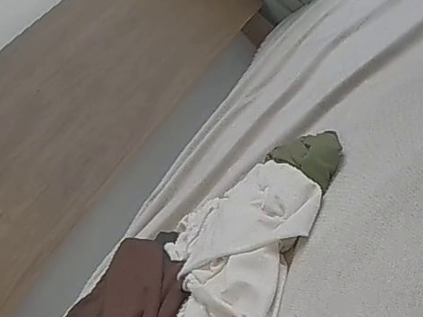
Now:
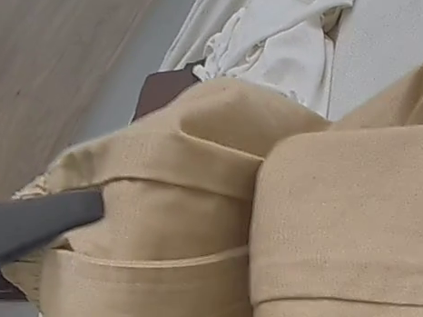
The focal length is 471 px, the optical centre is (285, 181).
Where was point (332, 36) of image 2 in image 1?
[287, 261]
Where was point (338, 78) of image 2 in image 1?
[284, 308]
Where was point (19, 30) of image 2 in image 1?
[11, 156]
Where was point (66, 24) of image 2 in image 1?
[56, 158]
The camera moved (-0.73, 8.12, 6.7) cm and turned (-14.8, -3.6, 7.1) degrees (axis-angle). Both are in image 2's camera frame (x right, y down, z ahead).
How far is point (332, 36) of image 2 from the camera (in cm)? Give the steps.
Same point in image 1: (287, 261)
Lens distortion: small
Without the rotation = (287, 261) rotated by (14.8, 3.6, -7.1) degrees = (319, 136)
Shift in y = 136 - 36 = 100 px
Pixels from centre = 136 - 181 = -45 px
Depth = (focal length × move down - pixels from centre × move ahead) / shift = (471 × 8.12 - (-45) × 6.7) / 100 = (3824.52 - (-301.5)) / 100 = 4126.02 / 100 = 41.3 cm
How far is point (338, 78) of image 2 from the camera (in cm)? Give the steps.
Same point in image 1: (284, 308)
Lens distortion: small
Without the rotation = (284, 308) rotated by (14.8, 3.6, -7.1) degrees = (321, 181)
Shift in y = 181 - 78 = 103 px
Pixels from centre = 181 - 181 = 0 px
Depth = (focal length × move down - pixels from centre × move ahead) / shift = (471 × 8.12 - 0 × 6.7) / 103 = (3824.52 - 0) / 103 = 3824.52 / 103 = 37.1 cm
